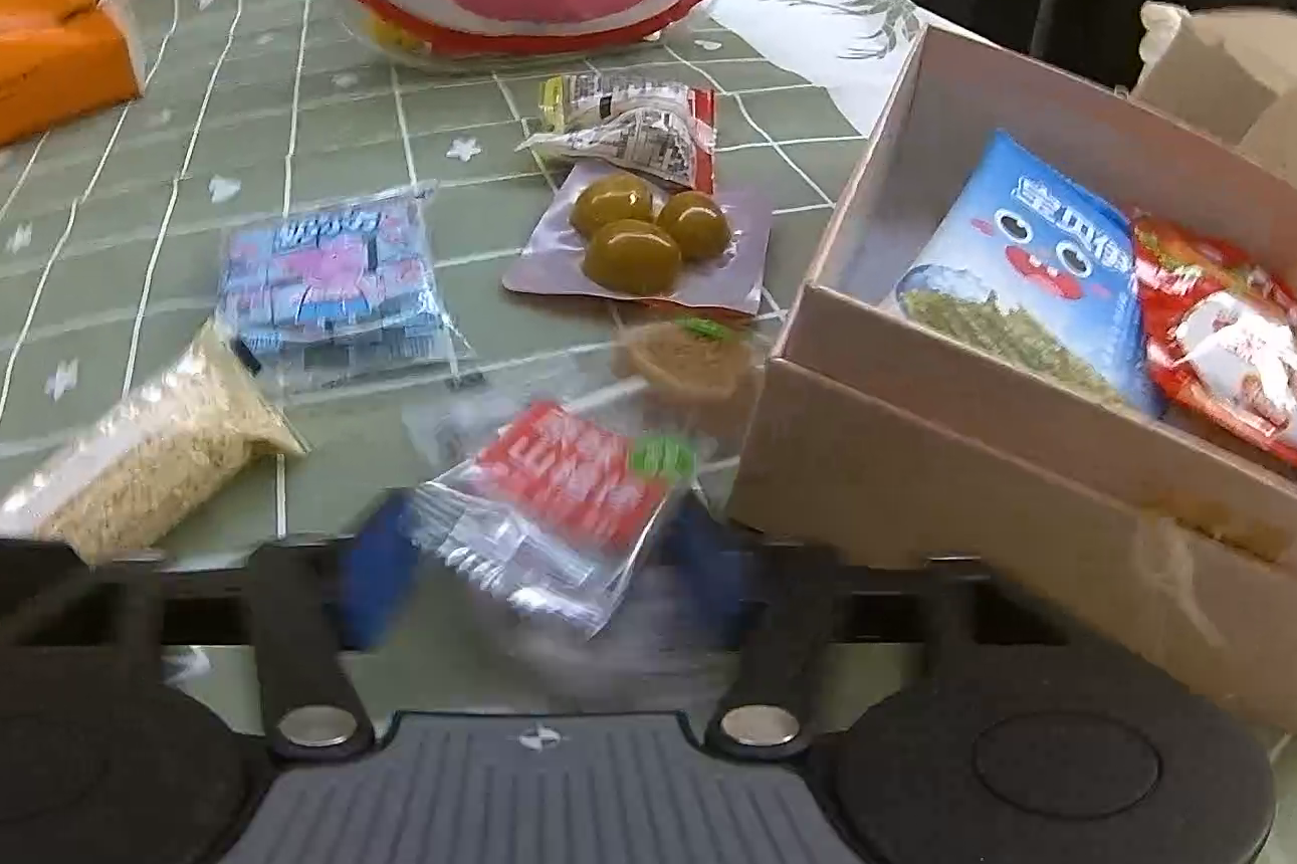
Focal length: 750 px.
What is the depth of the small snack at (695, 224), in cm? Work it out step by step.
Actual span ≈ 2.4 cm
Endpoints: (674, 196), (717, 254)
Span in pixels = √((717 - 674)² + (254 - 196)²) = 72 px
Distance from the camera = focal length × actual span / span in pixels = 750 × 2.4 / 72 = 25.0 cm
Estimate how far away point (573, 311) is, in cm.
22.3
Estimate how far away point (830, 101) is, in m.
0.332
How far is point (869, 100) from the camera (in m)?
0.333
